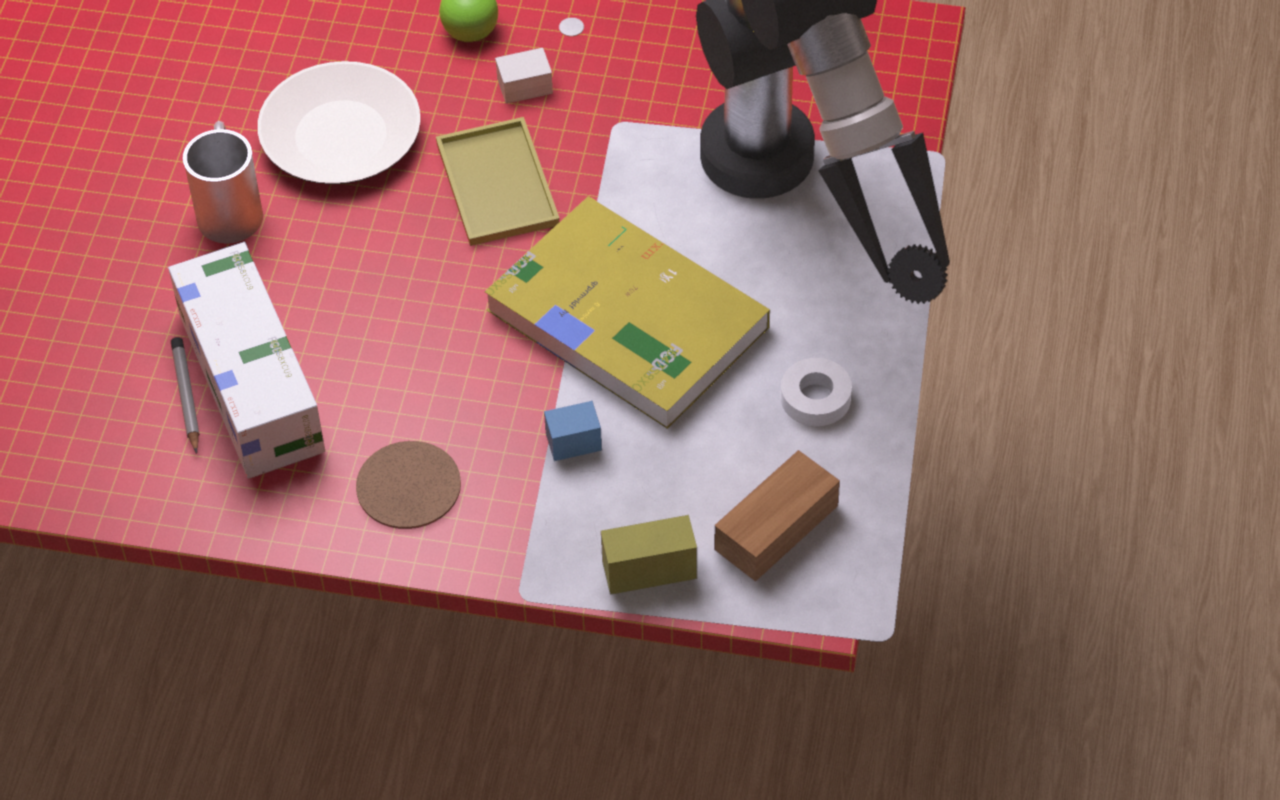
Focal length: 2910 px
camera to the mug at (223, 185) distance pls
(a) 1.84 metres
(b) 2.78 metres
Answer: (b) 2.78 metres
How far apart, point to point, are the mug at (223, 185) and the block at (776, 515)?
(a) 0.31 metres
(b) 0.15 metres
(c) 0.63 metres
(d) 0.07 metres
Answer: (c) 0.63 metres
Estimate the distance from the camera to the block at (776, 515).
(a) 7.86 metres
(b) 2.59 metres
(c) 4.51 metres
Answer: (b) 2.59 metres
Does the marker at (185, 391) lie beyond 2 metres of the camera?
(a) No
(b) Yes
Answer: (b) Yes
